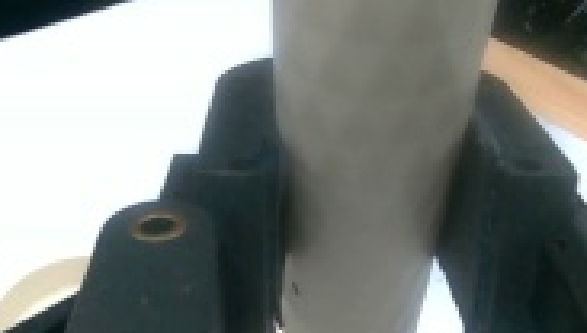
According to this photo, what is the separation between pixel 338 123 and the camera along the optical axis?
0.08 metres

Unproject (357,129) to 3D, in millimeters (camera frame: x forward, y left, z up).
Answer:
(77, -7, 4)

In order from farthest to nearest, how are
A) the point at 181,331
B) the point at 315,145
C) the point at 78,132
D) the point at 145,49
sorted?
the point at 145,49
the point at 78,132
the point at 315,145
the point at 181,331

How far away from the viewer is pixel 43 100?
1.278ft

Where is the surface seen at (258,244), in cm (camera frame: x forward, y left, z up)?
(7.9, 0.4, -0.9)

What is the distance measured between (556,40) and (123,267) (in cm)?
187.6

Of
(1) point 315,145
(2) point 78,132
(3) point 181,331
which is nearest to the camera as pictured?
(3) point 181,331

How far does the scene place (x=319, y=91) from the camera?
0.250 ft

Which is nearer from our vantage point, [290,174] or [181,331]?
[181,331]

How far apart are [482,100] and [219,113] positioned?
0.03m

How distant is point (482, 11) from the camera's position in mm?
72

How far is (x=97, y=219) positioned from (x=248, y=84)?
241 millimetres

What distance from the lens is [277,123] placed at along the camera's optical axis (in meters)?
0.09

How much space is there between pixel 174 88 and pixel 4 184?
0.376 ft

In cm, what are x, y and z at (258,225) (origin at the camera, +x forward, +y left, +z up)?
(7.8, 0.4, -0.6)

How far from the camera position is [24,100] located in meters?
0.39

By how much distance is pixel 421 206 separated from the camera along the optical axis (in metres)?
0.09

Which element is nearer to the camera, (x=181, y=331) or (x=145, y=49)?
(x=181, y=331)

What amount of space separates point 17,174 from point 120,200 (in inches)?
2.12

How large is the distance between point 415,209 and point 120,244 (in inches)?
1.45

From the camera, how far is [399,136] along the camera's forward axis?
7.8 cm

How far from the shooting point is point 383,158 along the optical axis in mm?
80

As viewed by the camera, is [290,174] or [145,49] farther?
[145,49]
